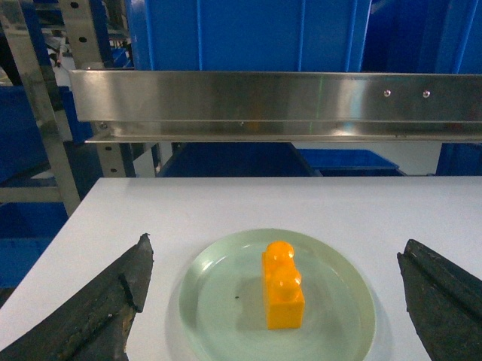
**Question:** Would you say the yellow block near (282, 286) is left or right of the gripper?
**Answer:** Right.

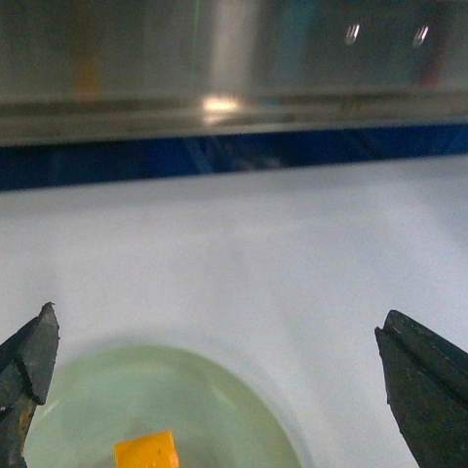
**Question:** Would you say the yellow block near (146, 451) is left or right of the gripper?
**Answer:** Left.

